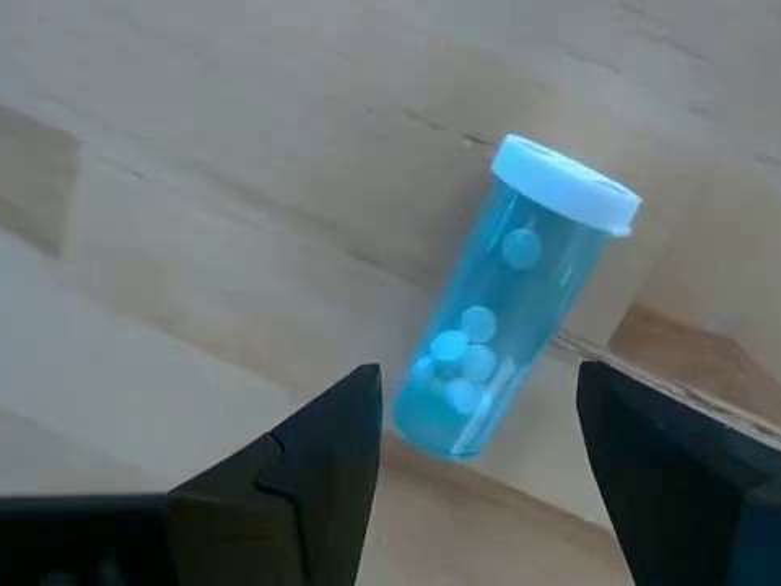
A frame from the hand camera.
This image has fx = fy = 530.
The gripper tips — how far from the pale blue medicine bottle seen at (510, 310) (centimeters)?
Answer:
approx. 1.7 cm
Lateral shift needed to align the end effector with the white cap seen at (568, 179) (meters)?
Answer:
0.011 m to the right
